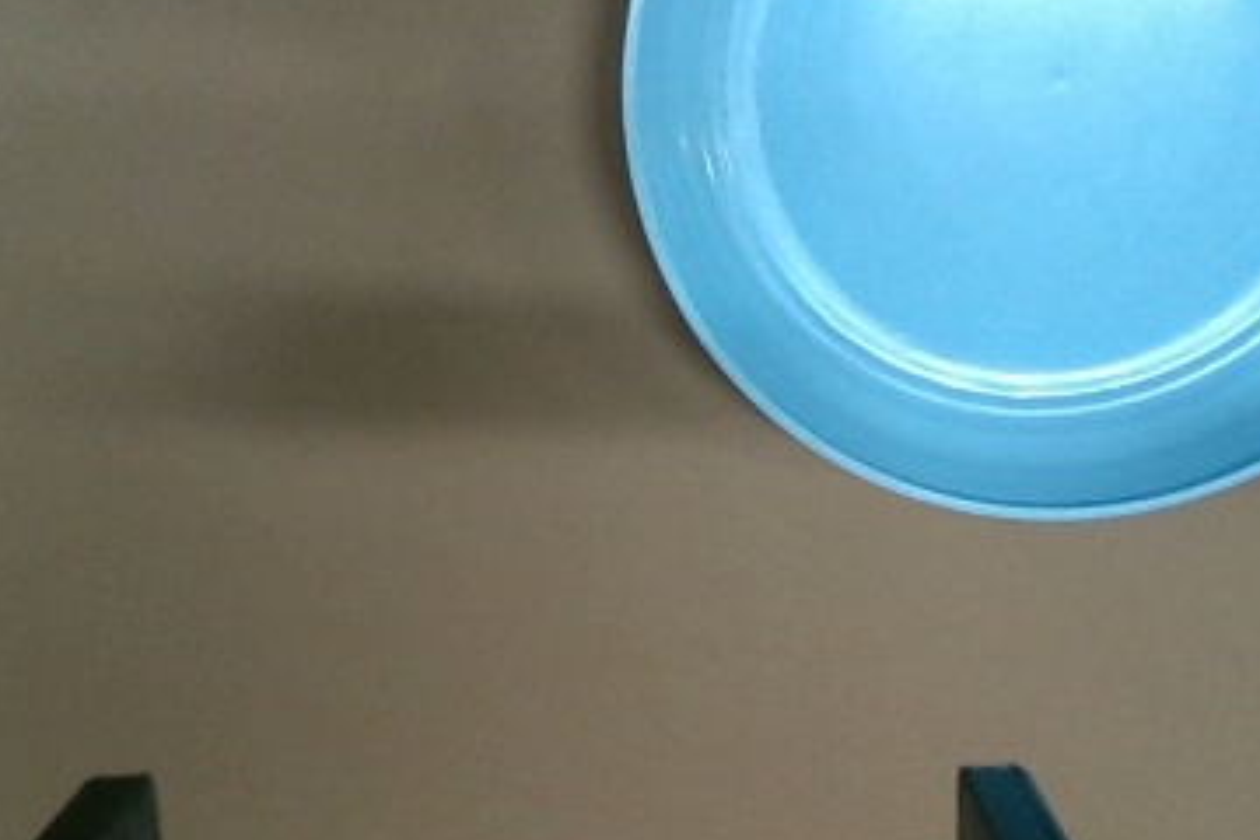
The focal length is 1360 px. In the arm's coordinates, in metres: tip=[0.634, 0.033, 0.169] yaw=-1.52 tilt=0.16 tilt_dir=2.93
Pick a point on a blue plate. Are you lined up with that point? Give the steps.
Blue plate: at (715, 253)
Where the gripper would land: (629, 355)
Gap right in the image ≈ 0.020 m
Gap up in the image ≈ 0.028 m
Image right, in the arm's axes = (cos(yaw), sin(yaw)) = (cos(-1.52), sin(-1.52)) = (0.051, -0.999)
Image up, in the arm's axes = (-sin(yaw), cos(yaw)) = (0.999, 0.051)
Move = gap right * image right + gap up * image up = 0.020 * (0.051, -0.999) + 0.028 * (0.999, 0.051) = (0.029, -0.019) m
Target = tip + move = (0.634, 0.033) + (0.029, -0.019) = (0.663, 0.014) m
Length of the move = sqrt(0.029^2 + (-0.019)^2) = 0.035 m
Lined up (within 0.02 m)? 0.035 >= 0.02, so no
